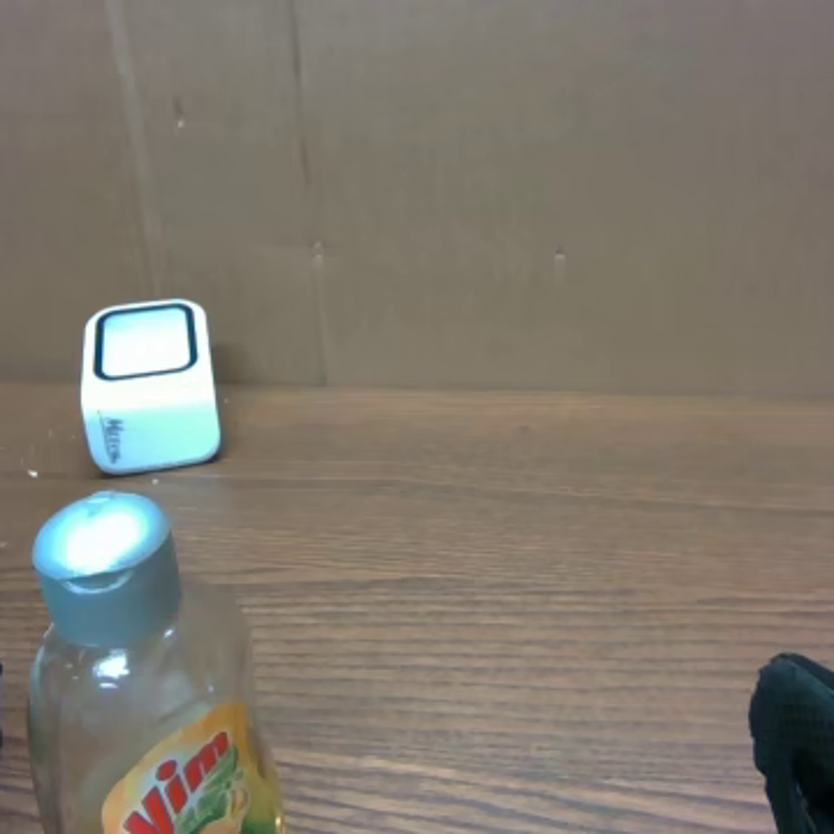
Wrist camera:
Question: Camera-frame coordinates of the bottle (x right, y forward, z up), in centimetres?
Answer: [-5.8, 17.8, -8.3]

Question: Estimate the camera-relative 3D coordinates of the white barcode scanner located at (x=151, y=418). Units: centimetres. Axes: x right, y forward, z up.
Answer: [-16.5, 51.1, -0.3]

